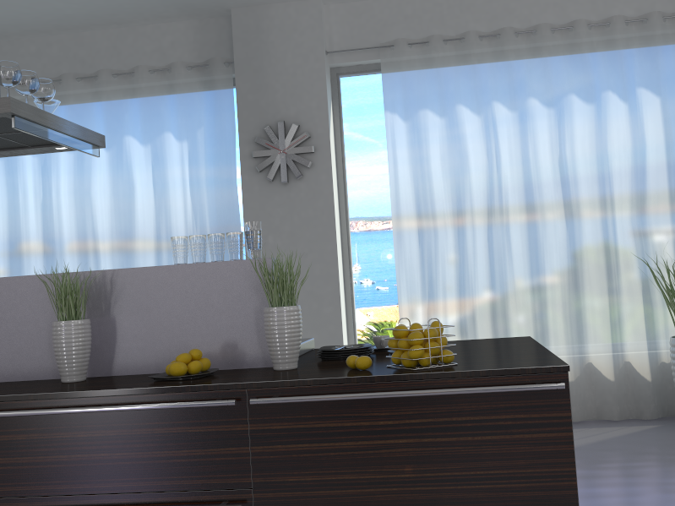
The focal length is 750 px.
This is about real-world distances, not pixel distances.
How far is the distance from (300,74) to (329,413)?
4034 mm

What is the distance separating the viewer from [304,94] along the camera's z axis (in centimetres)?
604

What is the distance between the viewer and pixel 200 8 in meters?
6.14

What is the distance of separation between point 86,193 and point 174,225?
2.68 feet

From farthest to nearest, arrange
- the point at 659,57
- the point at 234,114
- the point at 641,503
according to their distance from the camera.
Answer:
the point at 234,114
the point at 659,57
the point at 641,503

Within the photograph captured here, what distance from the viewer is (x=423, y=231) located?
594 centimetres

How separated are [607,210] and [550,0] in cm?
175

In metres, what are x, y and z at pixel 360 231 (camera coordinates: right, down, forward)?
(0.19, -0.18, 6.22)

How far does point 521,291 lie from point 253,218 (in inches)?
87.0

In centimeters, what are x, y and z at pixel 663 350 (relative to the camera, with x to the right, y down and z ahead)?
(249, 75, 564)

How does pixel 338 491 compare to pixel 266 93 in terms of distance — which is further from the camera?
pixel 266 93

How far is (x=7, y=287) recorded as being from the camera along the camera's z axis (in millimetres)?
3265

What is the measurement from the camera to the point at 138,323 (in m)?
3.17

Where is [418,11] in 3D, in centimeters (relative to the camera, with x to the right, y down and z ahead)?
(66, -197, 608)

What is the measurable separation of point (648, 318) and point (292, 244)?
9.20 feet

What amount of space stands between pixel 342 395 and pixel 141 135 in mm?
4373

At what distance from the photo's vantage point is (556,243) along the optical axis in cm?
577

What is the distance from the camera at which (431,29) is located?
6.06 metres

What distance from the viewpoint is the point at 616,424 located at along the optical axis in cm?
554

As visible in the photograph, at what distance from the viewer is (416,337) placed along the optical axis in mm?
2645

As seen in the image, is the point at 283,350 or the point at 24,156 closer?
the point at 283,350

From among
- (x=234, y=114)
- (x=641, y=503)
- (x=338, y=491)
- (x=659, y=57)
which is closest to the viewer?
(x=338, y=491)

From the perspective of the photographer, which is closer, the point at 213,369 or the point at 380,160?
the point at 213,369
